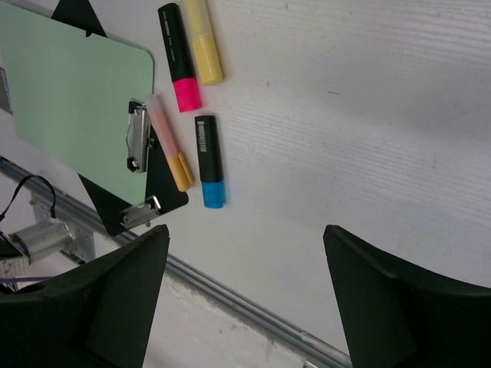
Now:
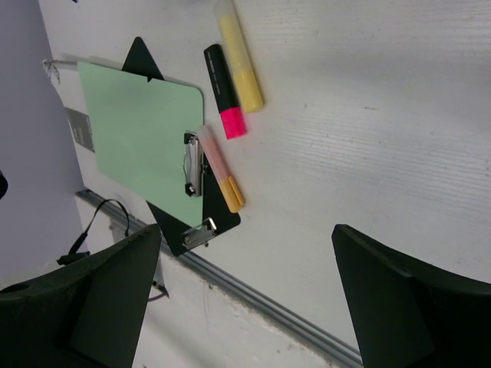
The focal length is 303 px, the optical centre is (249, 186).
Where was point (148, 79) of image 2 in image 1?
[87, 33]
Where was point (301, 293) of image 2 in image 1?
[247, 274]
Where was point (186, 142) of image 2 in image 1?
[131, 112]
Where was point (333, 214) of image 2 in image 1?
[286, 197]
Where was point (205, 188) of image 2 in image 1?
[150, 163]
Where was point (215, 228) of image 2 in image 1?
[159, 207]
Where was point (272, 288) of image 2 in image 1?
[218, 270]
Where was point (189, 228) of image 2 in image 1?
[129, 206]
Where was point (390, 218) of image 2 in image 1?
[342, 203]
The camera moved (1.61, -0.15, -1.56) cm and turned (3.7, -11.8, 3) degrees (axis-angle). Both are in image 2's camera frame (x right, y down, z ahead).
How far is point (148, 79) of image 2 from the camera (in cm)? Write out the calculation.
Same point in image 1: (87, 33)
Lens distortion: small
Without the rotation = (87, 33) rotated by (-3.7, 11.8, -3) degrees = (157, 74)
Parallax in x = 157 - 148 = 9 px, too small to triangulate
Depth ~ 42.7 cm
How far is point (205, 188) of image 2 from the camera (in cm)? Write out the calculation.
Same point in image 1: (150, 163)
Lens distortion: small
Without the rotation = (150, 163) rotated by (-3.7, 11.8, -3) degrees = (215, 187)
Parallax in x = 215 - 205 = 10 px
Pixels from centre = 215 - 249 = -34 px
Depth = (focal length * move right - pixels from centre * move ahead) / parallax = (303 * 1.61 - (-34) * (-1.56)) / 10 = (487.83 - 53.04) / 10 = 434.79 / 10 = 43.5 cm
